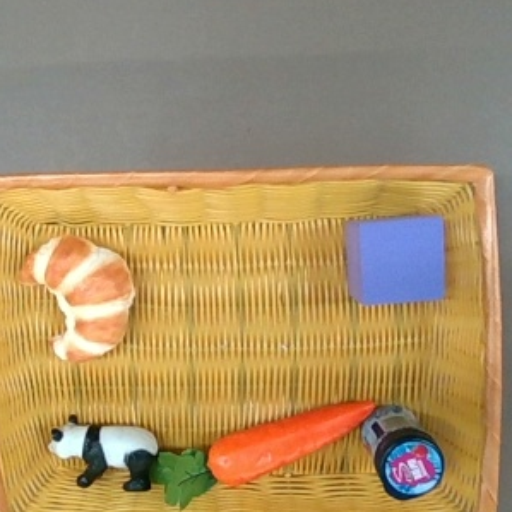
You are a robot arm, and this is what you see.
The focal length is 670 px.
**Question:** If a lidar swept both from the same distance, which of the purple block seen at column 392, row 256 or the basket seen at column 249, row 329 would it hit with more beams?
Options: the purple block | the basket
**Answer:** the basket

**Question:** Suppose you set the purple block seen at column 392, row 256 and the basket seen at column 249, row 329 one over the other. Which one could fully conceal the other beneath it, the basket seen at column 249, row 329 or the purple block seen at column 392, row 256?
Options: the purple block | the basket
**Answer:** the basket

